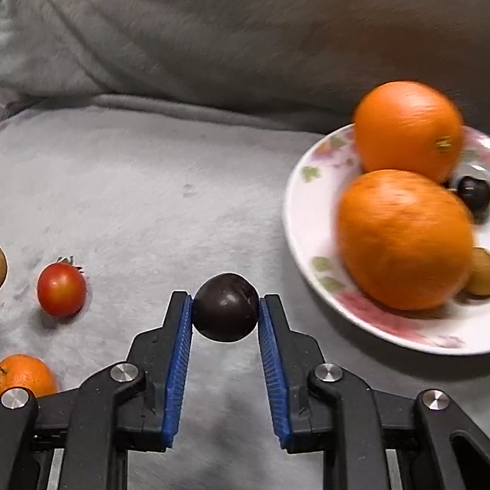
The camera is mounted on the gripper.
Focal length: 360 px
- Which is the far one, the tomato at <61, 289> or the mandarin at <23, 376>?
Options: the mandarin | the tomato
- the tomato
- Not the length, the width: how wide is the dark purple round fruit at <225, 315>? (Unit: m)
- 0.022 meters
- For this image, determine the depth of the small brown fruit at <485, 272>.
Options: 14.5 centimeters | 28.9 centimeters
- 14.5 centimeters
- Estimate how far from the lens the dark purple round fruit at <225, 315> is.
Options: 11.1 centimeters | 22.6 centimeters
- 11.1 centimeters
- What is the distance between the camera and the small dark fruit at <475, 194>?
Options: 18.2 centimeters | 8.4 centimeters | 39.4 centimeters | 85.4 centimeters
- 18.2 centimeters
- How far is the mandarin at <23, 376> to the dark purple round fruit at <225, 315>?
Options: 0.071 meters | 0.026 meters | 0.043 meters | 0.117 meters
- 0.117 meters
